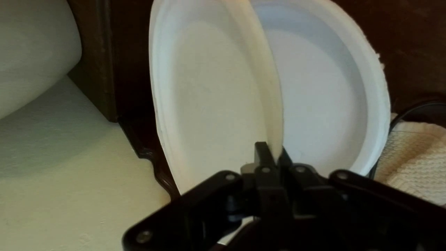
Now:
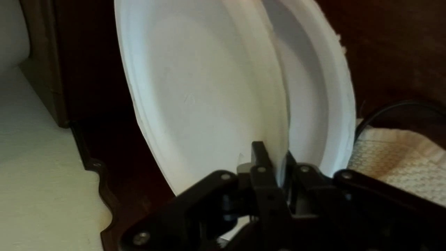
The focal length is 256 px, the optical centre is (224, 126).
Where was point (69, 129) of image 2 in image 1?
[117, 123]
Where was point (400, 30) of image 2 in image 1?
[431, 44]
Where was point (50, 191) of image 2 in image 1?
[115, 179]
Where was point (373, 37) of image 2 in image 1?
[406, 48]
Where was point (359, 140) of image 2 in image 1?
[393, 131]
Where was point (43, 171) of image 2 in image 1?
[105, 162]
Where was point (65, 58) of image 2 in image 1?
[117, 63]
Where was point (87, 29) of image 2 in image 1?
[134, 35]
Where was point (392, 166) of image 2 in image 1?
[419, 151]
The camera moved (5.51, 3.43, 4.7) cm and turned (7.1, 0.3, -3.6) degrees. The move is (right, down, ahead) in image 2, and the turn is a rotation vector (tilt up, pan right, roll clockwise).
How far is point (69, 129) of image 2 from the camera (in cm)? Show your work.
Match in image 1: (117, 123)
Lens distortion: small
Corrected for the turn = (117, 123) rotated by (-7.1, -0.3, 3.6) degrees = (114, 148)
Shift in x = 114 - 69 = 45 px
Pixels from centre = 114 - 224 = -110 px
Depth = (focal length * move right - pixels from centre * move ahead) / shift = (256 * 5.51 - (-110) * 4.7) / 45 = (1410.56 - (-517)) / 45 = 1927.56 / 45 = 42.8 cm
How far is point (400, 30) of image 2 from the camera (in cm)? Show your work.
Match in image 1: (431, 44)
Lens distortion: small
Corrected for the turn = (431, 44) rotated by (-7.1, -0.3, 3.6) degrees = (427, 91)
Shift in y = 91 - 30 = 61 px
Pixels from centre = 91 - 126 = -35 px
Depth = (focal length * move down - pixels from centre * move ahead) / shift = (256 * 3.43 - (-35) * 4.7) / 61 = (878.08 - (-164.5)) / 61 = 1042.58 / 61 = 17.1 cm
